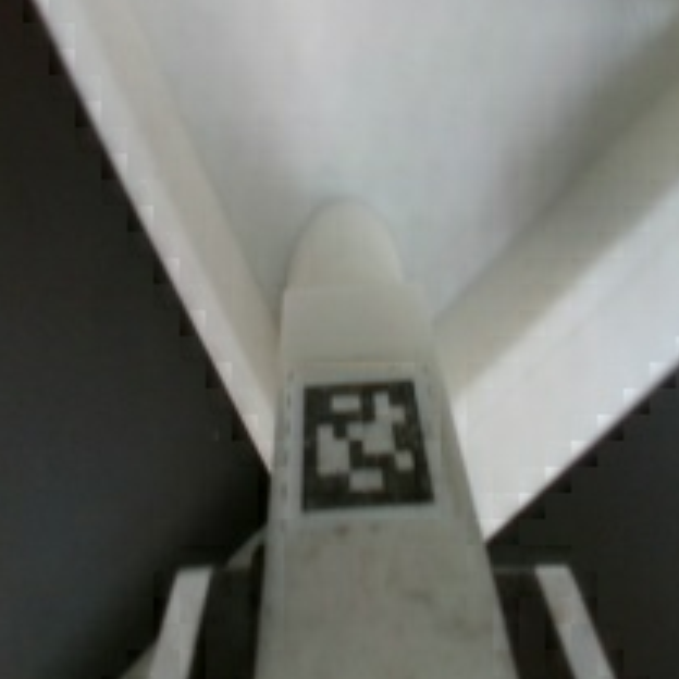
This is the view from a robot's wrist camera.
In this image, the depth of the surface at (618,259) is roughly 5in.
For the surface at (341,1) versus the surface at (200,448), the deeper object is the surface at (200,448).
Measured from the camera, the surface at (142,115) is 5in away.
